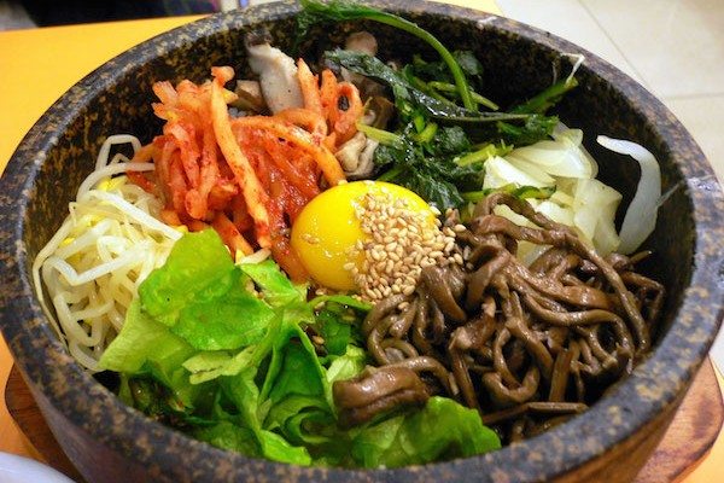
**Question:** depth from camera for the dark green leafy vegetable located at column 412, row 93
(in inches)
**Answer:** 13.8 inches

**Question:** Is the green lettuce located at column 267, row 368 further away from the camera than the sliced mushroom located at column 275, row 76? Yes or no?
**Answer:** no

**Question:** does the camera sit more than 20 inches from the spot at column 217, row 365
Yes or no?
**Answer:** no

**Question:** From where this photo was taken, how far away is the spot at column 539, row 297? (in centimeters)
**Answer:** 29.2 centimeters

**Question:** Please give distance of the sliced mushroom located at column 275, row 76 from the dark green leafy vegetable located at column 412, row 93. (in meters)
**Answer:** 0.041 meters

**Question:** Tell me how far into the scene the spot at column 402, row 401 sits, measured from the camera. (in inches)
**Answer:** 10.7 inches

